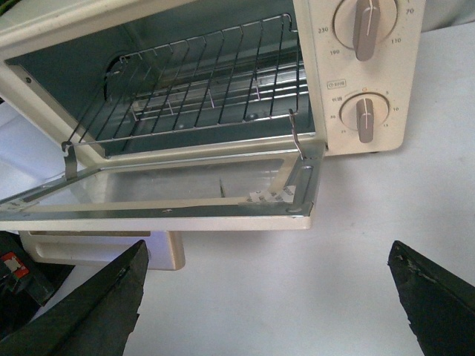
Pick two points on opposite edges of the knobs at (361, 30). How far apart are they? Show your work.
Actual size ≈ 3.3 cm
Endpoints: (335, 30), (391, 30)
Apparent size = 391 − 335 = 56 px
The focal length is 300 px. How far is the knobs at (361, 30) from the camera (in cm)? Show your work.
Depth = focal length × actual size / apparent size = 300 × 3.3 / 56 = 17.7 cm
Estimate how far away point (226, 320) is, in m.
0.248
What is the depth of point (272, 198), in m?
0.193
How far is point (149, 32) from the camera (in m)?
0.408
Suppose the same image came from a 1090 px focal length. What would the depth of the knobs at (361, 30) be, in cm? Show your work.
Depth = focal length × actual size / apparent size = 1090 × 3.3 / 56 = 64.2 cm
